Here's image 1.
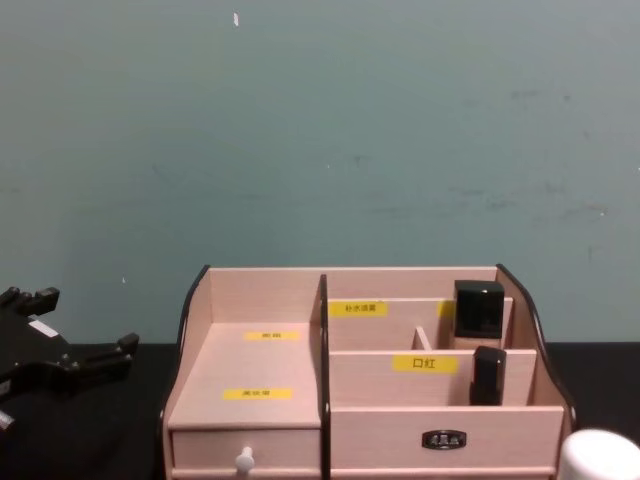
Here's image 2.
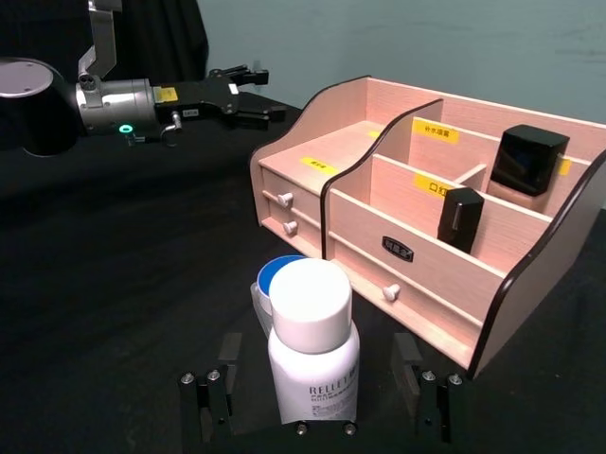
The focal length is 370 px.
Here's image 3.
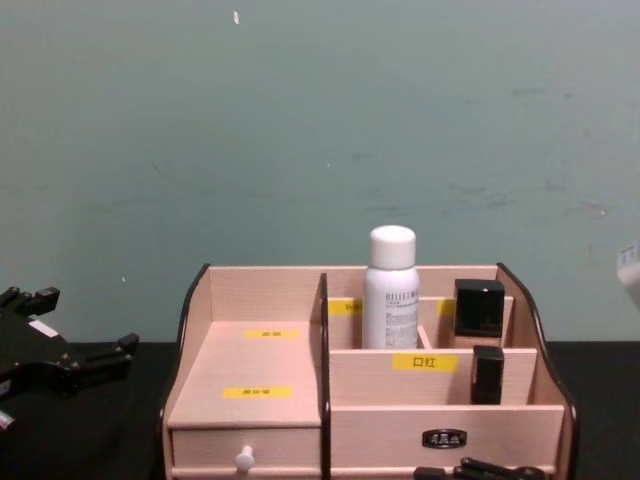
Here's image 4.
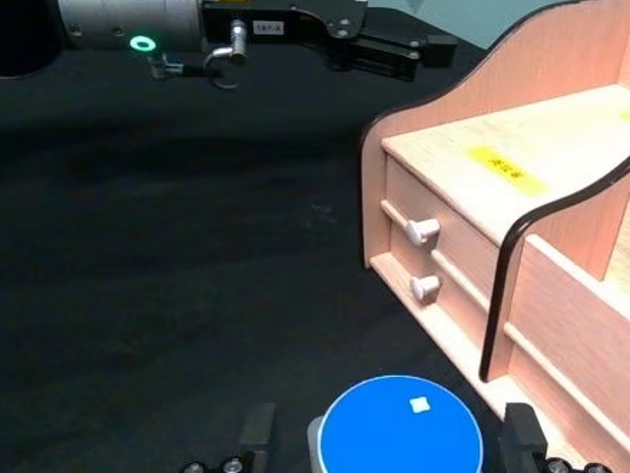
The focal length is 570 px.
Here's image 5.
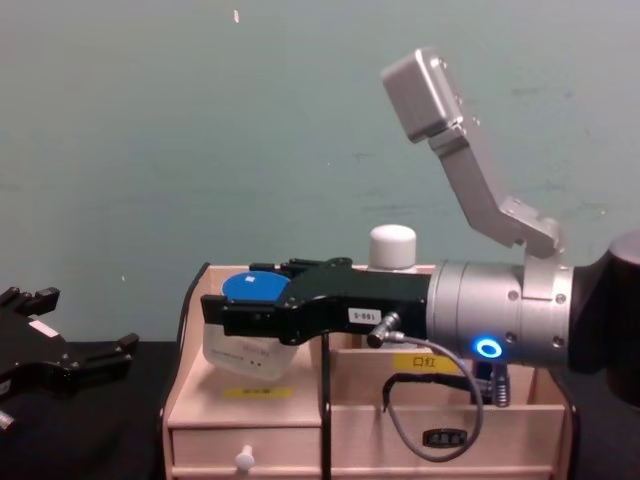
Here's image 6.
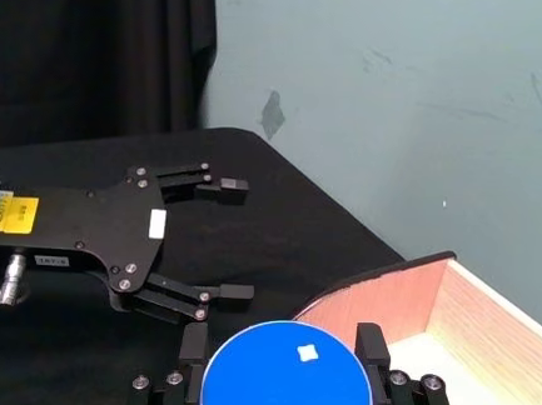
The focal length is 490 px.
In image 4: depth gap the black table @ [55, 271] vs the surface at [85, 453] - 10.7 cm.
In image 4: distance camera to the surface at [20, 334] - 31.6 cm.
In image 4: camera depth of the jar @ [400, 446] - 17.9 cm.
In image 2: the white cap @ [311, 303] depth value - 15.0 cm.
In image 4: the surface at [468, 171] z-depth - 26.4 cm.
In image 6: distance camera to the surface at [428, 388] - 13.9 cm.
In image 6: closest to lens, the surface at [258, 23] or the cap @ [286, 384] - The cap @ [286, 384].
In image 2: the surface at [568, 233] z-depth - 27.0 cm.
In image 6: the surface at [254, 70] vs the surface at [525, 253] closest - The surface at [525, 253].
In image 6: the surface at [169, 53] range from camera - 85.4 cm.
